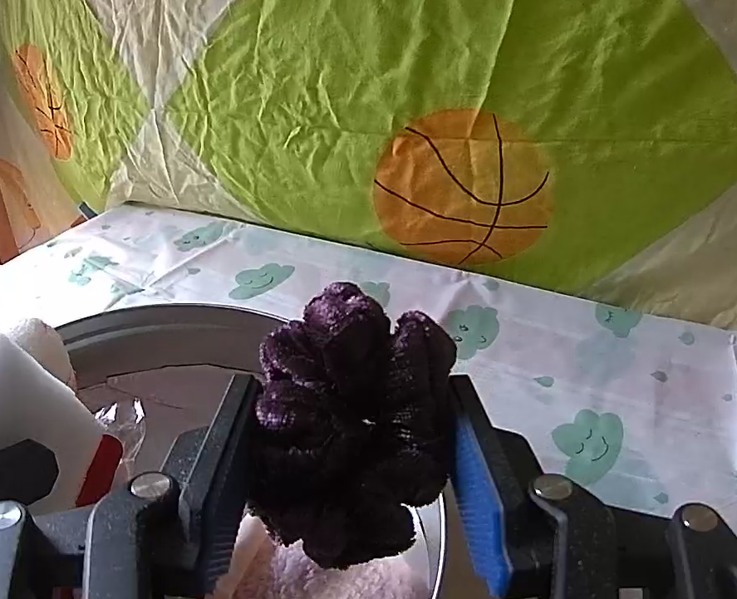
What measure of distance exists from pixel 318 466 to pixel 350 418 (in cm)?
1.2

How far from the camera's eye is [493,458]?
8.9 cm

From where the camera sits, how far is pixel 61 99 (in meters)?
0.528

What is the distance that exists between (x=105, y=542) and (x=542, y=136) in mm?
349

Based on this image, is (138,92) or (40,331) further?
(138,92)

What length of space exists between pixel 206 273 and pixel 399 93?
239mm

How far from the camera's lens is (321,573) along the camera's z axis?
6.17 inches

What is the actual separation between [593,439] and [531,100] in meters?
0.226

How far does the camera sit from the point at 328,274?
0.454 meters

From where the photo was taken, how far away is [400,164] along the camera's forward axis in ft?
1.295

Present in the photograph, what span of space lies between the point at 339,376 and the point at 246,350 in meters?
0.204

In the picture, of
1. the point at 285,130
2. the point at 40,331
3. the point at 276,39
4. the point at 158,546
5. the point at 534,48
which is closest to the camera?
the point at 158,546

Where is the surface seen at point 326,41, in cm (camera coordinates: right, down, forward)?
(-3.1, -19.9, 35.8)

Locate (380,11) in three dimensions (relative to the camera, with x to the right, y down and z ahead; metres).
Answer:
(0.011, -0.208, 0.328)

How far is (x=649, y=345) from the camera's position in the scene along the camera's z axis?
35.1 cm

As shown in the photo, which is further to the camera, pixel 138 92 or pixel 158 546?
pixel 138 92

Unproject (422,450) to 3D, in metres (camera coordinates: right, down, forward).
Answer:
(0.012, 0.032, 0.105)

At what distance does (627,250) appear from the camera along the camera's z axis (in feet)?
1.206

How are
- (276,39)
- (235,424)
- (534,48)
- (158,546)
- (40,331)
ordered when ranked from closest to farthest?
(158,546) < (235,424) < (40,331) < (534,48) < (276,39)

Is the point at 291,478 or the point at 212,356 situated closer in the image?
the point at 291,478

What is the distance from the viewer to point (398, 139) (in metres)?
0.383

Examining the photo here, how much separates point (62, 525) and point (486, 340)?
33.2 centimetres

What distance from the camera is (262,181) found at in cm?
46.7
